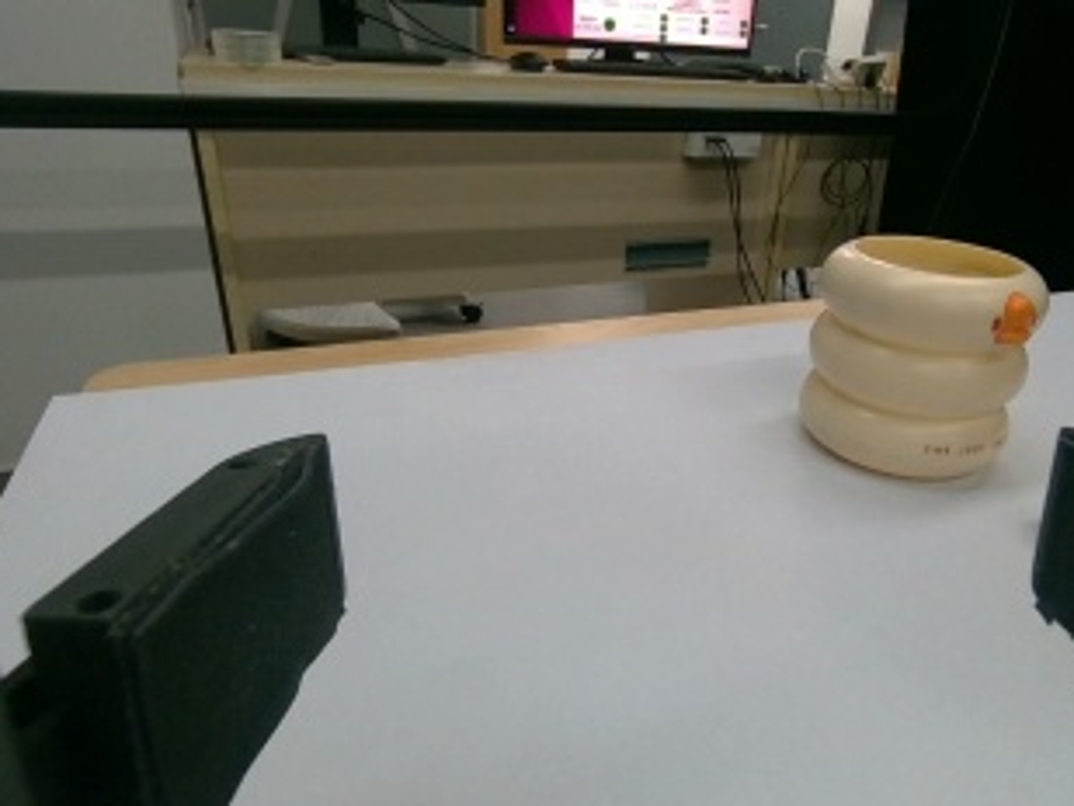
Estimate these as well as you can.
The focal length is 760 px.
[request] 6 cm of clearance, enough for the cup?
[reply] No.
